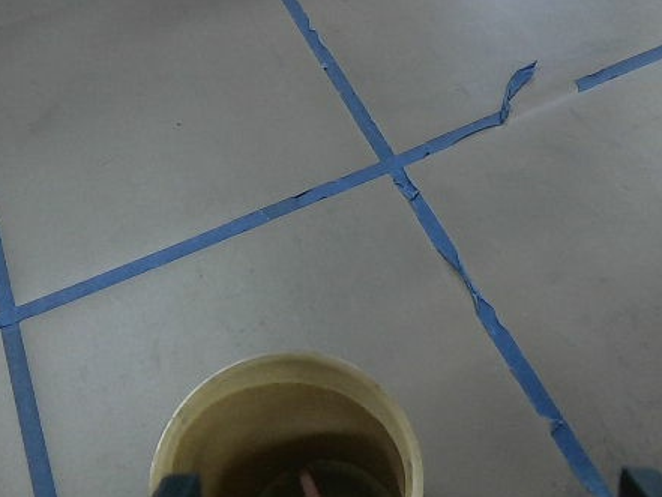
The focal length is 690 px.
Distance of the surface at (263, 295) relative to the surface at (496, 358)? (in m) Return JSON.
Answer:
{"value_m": 0.132}
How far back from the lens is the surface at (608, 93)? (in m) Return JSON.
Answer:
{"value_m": 0.441}
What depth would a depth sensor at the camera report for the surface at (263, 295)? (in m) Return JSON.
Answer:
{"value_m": 0.392}
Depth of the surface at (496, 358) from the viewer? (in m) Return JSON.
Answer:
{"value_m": 0.359}
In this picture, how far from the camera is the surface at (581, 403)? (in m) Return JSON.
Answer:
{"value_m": 0.343}
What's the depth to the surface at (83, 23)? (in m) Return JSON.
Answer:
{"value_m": 0.522}
